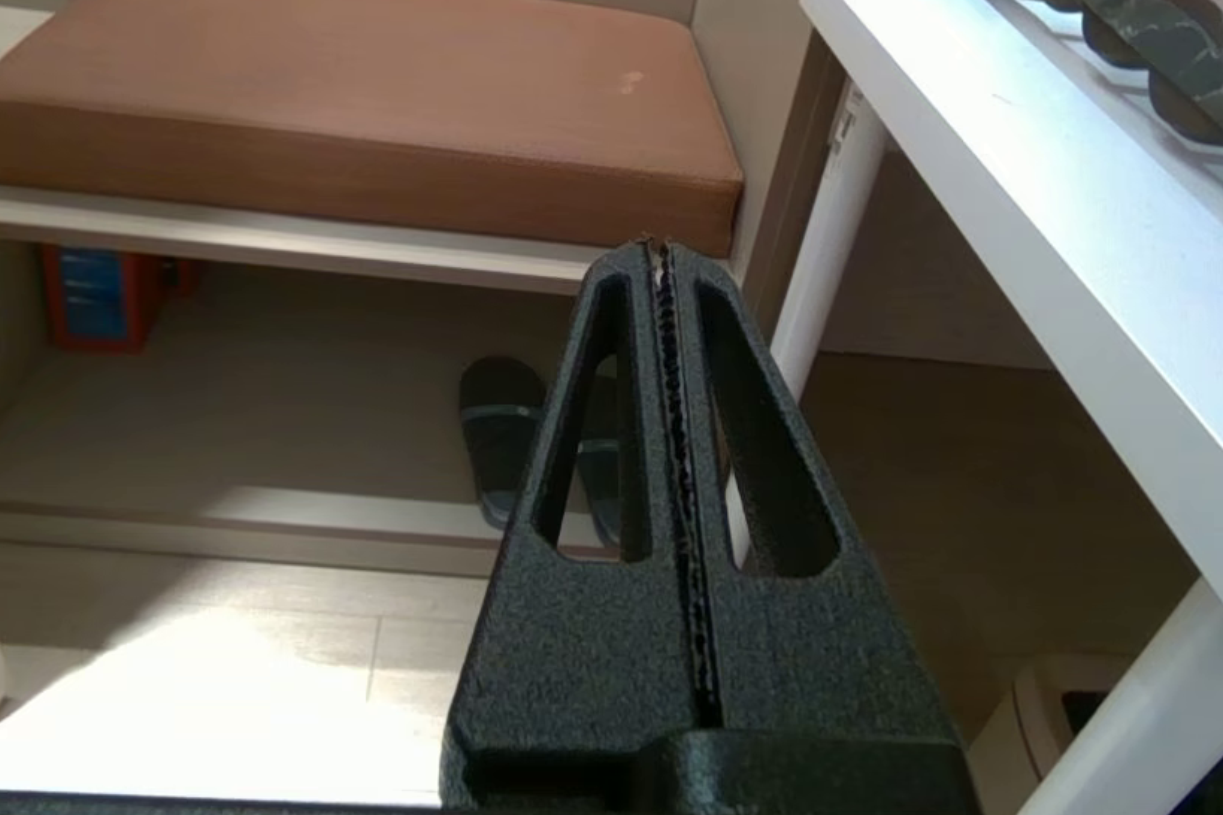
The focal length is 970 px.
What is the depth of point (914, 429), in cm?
133.7
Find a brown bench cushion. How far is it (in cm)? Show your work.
Pixel: (235, 84)
Edge pixels: (0, 60), (725, 135)
Span in the image = sqrt((725 - 0)^2 + (135 - 60)^2) = 729 px
Actual span ≈ 64.7 cm
Distance = focal length * actual span / span in the image = 970 * 64.7 / 729 = 86.1 cm
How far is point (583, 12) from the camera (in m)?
1.12
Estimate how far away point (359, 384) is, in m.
1.19
